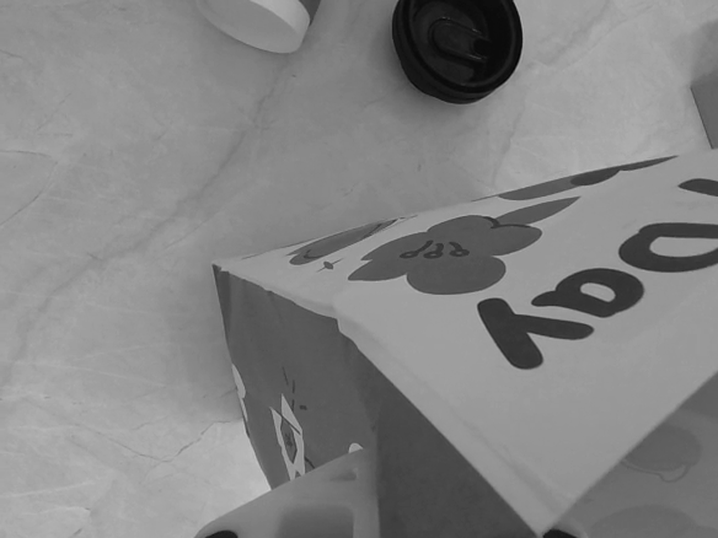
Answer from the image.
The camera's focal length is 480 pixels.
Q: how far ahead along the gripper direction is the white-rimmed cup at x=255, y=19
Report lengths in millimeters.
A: 243 mm
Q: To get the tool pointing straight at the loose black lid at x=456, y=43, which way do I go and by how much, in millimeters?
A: 50 mm to the right and 84 mm up
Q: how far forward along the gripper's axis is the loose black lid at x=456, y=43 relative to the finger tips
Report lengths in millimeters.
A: 309 mm
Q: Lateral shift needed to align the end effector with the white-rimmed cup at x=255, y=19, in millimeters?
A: 73 mm to the left
